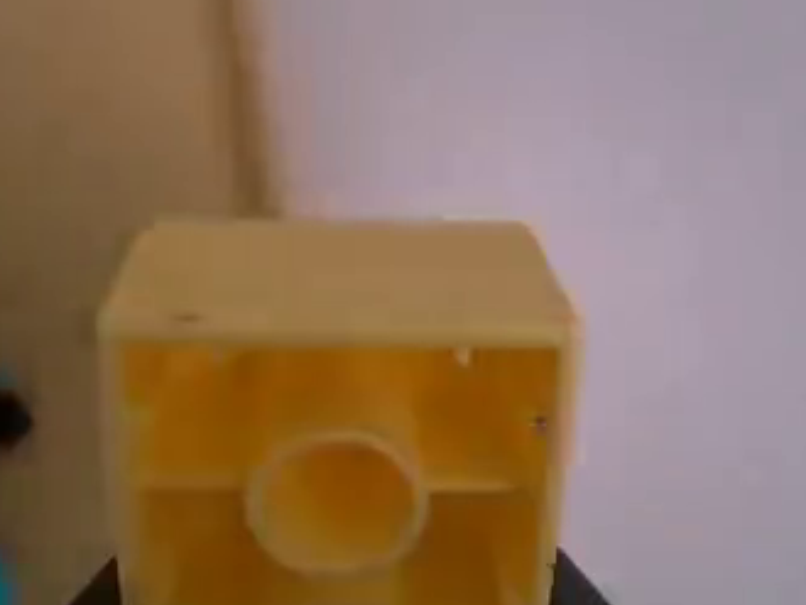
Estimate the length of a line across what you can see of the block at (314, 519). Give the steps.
Actual span ≈ 3.2 cm
Opposite edges: (113, 519), (557, 519)
Span in pixels = 557 − 113 = 444 px
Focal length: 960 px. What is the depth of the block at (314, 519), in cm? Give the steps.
Distance from the camera = focal length × actual span / span in pixels = 960 × 3.2 / 444 = 6.9 cm
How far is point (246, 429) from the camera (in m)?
0.07
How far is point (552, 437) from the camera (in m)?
0.07
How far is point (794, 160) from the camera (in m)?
0.19
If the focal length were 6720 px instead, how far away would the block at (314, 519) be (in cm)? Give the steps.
Distance from the camera = focal length × actual span / span in pixels = 6720 × 3.2 / 444 = 48.4 cm
